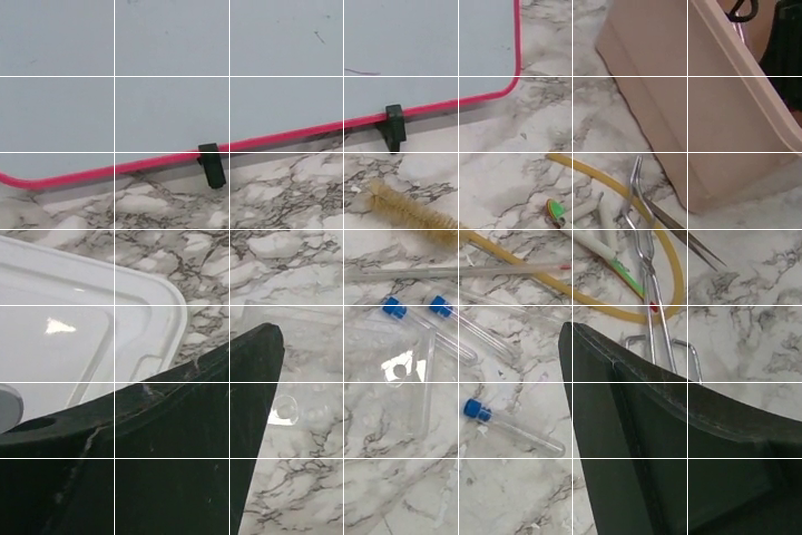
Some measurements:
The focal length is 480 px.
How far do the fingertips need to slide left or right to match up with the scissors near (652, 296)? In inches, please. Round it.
8 to the right
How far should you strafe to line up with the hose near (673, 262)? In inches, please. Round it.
9 to the right
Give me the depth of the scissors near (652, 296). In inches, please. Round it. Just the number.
18
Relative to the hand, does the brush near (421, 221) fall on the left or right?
left
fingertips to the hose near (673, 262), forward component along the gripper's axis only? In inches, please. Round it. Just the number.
9
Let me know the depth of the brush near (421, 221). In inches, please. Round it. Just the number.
16
